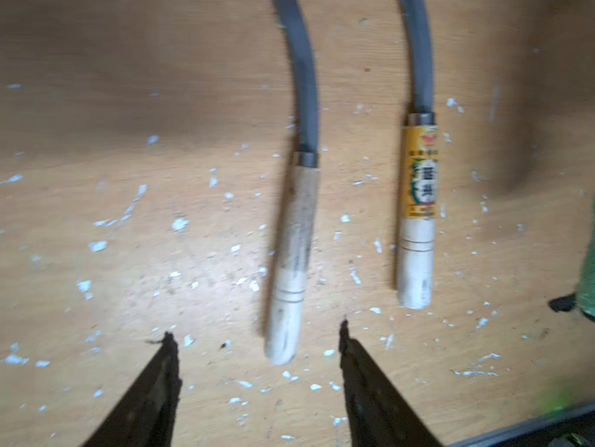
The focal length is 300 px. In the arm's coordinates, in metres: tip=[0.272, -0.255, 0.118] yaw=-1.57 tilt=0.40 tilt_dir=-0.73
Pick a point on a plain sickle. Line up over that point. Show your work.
Plain sickle: at (296, 238)
Where the gripper would land: (210, 237)
Offset right in the picture ≈ 0.052 m
Offset up in the picture ≈ 0.002 m
Picture right, in the arm's axes = (cos(yaw), sin(yaw)) = (cos(-1.57), sin(-1.57)) = (0.001, -1.000)
Picture up, in the arm's axes = (-sin(yaw), cos(yaw)) = (1.000, 0.001)
Move = offset right * picture right + offset up * picture up = 0.052 * (0.001, -1.000) + 0.002 * (1.000, 0.001) = (0.002, -0.052) m
Target = tip + move = (0.272, -0.255) + (0.002, -0.052) = (0.274, -0.307) m
Length of the move = sqrt(0.002^2 + (-0.052)^2) = 0.052 m
Lined up before moving (within 0.02 m)? 0.052 >= 0.02, so no
